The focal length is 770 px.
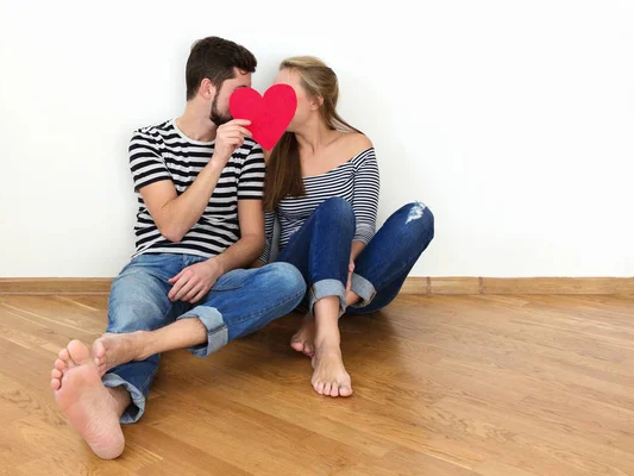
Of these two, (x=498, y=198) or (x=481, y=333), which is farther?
(x=498, y=198)

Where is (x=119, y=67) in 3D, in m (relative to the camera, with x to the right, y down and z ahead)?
(-0.58, -0.51, 2.30)

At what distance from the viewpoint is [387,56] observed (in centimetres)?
229

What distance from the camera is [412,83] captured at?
2304 millimetres

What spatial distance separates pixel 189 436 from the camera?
4.61 feet

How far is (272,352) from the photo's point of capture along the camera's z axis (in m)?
1.89

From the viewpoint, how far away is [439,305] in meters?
2.29

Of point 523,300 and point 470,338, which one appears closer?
point 470,338

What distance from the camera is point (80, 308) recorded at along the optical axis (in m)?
2.28

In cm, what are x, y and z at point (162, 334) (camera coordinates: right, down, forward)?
(-30, 19, 151)

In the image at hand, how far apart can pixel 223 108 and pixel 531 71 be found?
0.96 meters

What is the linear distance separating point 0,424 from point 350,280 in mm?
852

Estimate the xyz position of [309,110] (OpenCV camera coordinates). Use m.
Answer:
(-0.02, -0.35, 2.09)

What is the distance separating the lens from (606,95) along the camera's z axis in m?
2.29

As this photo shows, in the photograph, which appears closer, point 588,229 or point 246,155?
point 246,155

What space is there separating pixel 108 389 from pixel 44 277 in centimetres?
114

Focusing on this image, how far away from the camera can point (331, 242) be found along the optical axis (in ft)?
5.78

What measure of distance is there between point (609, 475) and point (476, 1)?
58.2 inches

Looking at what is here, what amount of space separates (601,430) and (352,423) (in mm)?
455

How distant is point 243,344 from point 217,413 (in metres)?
0.46

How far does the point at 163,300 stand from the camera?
5.73 ft
